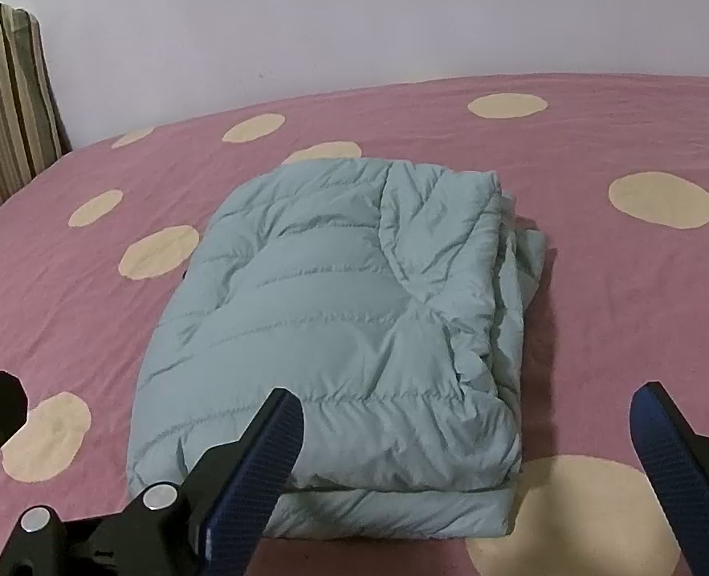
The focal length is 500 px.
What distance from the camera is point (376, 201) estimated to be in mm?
322

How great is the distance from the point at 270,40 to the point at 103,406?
2.054ft

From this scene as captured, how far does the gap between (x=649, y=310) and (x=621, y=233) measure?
94mm

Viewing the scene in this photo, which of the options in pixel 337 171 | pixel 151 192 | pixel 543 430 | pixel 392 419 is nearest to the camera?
pixel 392 419

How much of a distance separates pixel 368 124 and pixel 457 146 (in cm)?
15.0

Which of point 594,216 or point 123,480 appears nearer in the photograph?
point 123,480

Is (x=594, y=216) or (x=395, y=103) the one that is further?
(x=395, y=103)

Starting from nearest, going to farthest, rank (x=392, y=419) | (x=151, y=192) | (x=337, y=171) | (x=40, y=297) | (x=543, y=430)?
(x=392, y=419)
(x=543, y=430)
(x=337, y=171)
(x=40, y=297)
(x=151, y=192)

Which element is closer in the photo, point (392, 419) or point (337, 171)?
point (392, 419)

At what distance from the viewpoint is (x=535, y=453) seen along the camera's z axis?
23.9 centimetres

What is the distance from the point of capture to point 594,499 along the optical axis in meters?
0.204

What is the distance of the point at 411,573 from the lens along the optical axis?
201 millimetres

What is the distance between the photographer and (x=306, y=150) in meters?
0.605

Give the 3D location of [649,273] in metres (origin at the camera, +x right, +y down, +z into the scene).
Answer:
(0.217, -0.009, 0.317)

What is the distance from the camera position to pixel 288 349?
0.223 m

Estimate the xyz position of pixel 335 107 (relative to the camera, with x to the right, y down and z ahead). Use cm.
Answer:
(-3.6, -26.6, 70.1)

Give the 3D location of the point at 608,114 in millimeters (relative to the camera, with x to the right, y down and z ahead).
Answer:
(305, -216, 520)

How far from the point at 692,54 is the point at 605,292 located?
538 mm

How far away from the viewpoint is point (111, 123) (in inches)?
35.46

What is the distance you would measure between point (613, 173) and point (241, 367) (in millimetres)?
394

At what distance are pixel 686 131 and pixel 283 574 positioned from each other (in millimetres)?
588

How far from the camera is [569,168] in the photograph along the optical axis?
1.459 feet

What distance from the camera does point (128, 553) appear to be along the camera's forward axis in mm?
67
